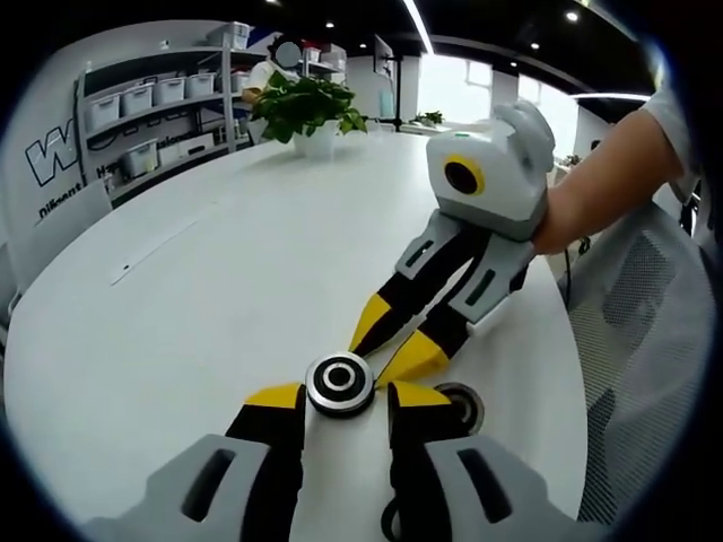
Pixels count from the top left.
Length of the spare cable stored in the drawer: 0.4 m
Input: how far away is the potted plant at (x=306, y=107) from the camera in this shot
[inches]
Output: Around 22.1 inches.
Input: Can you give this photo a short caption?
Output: Two grippers at a round metal part
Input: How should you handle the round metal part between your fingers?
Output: Grip it gently by its outer rim, and avoid bumping the other gripper's fingertips beside it.
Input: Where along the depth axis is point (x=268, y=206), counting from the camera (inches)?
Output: Close to 15.0 inches.
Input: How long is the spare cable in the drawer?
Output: The spare cable is 0.4 m long.
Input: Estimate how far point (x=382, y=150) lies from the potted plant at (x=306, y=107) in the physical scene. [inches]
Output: Approximately 13.5 inches.
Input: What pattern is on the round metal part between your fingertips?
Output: It has concentric light and dark rings around a dark center.
